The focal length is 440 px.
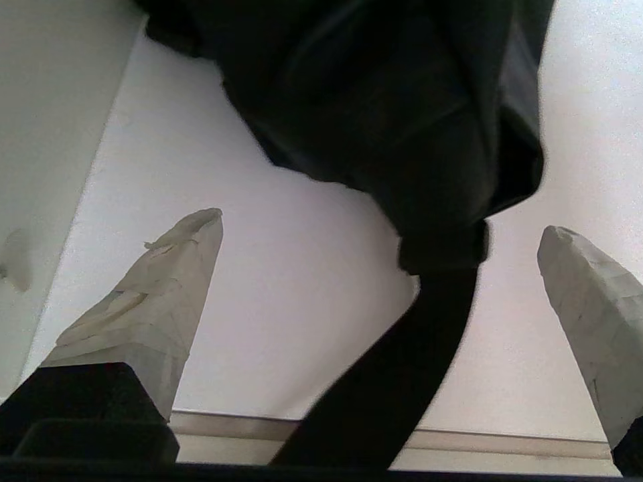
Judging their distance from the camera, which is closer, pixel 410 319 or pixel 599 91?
pixel 410 319

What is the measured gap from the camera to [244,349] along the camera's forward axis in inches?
8.10

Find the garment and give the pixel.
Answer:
[382, 100]

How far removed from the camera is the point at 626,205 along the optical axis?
0.32 metres

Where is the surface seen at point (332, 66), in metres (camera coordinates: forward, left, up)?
(0.175, -0.005, 0.070)

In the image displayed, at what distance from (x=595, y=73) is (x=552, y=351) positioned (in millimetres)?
252

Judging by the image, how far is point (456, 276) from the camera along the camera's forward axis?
23.4 cm

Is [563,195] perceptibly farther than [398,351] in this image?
Yes

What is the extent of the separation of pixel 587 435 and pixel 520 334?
70 mm

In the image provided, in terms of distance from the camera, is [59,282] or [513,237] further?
[513,237]

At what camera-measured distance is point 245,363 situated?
0.20 m

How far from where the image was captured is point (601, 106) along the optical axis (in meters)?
0.35

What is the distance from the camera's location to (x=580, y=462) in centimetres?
23.9

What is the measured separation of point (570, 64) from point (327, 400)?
33.8cm

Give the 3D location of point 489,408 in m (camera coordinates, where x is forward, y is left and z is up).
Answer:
(0.232, -0.093, -0.092)

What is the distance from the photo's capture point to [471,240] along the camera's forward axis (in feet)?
0.69

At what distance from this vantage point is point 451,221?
0.20m
